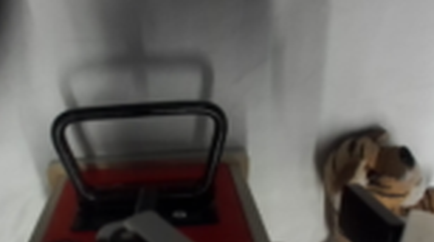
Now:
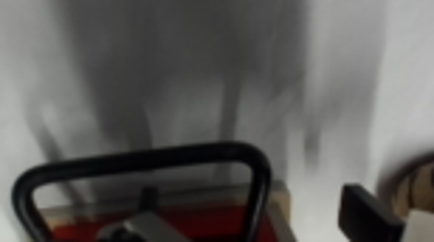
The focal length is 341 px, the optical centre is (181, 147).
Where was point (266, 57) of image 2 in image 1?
[231, 50]
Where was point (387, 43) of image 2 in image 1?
[316, 46]
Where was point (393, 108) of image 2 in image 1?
[323, 94]
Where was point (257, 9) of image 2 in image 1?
[226, 16]
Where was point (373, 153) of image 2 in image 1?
[310, 128]
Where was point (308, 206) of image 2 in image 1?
[263, 169]
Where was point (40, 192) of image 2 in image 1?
hidden
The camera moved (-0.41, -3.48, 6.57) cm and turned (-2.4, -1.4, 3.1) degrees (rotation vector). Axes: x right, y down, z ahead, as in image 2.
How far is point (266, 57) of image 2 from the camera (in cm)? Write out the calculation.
In image 1: (231, 50)
Lens distortion: small
With the camera's turn undone = (231, 50) rotated by (2.4, 1.4, -3.1) degrees = (234, 31)
Disparity in x = 234 - 266 = -32 px
Pixels from centre = 234 - 181 = 53 px
Depth = (focal length * move right - pixels from centre * move ahead) / disparity = (341 * (-0.41) - 53 * 6.57) / (-32) = (-139.81 - 348.21) / (-32) = -488.02 / (-32) = 15.3 cm
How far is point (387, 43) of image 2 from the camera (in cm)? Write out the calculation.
In image 1: (316, 46)
Lens distortion: small
With the camera's turn undone = (316, 46) rotated by (2.4, 1.4, -3.1) degrees = (321, 22)
Disparity in x = 321 - 387 = -66 px
Pixels from centre = 321 - 181 = 140 px
Depth = (focal length * move right - pixels from centre * move ahead) / disparity = (341 * (-0.41) - 140 * 6.57) / (-66) = (-139.81 - 919.8) / (-66) = -1059.61 / (-66) = 16.1 cm
